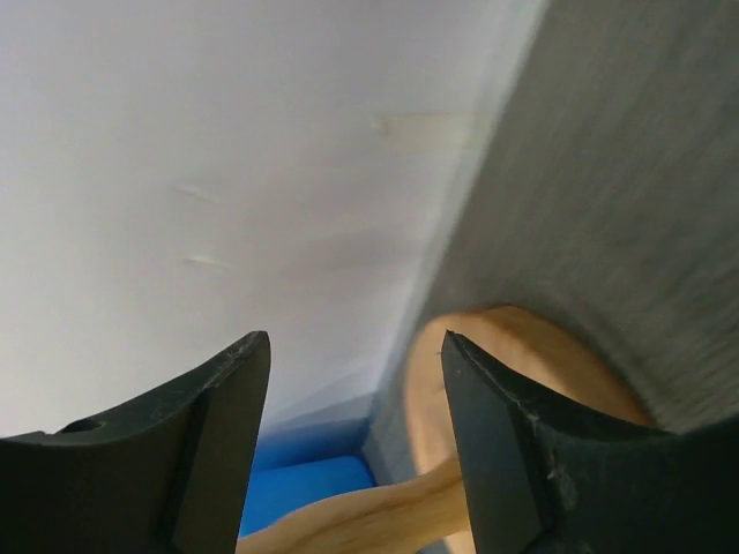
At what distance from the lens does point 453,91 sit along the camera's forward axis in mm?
199

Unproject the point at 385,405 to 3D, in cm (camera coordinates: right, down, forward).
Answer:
(1.8, 10.1, 37.0)

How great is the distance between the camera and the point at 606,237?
0.487ft

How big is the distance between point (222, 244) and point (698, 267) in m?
0.187

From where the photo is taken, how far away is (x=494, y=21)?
0.179 meters

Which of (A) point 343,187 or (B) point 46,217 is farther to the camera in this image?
(A) point 343,187

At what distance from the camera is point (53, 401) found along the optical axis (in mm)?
260

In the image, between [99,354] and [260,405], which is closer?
[260,405]

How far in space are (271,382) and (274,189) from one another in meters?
0.176

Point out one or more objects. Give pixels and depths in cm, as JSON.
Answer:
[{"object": "wooden mushroom-shaped stand", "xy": [536, 347], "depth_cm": 15.9}]

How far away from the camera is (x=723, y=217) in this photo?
0.116 metres

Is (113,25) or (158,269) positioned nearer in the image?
(113,25)

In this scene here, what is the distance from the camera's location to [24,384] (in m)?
0.242

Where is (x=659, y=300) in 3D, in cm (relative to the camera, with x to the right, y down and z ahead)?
(8.9, 0.6, 13.5)

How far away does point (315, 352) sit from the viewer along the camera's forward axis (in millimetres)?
325

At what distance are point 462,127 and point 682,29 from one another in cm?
10.2

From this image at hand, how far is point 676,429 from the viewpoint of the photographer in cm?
14.0

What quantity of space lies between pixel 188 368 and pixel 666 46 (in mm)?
278
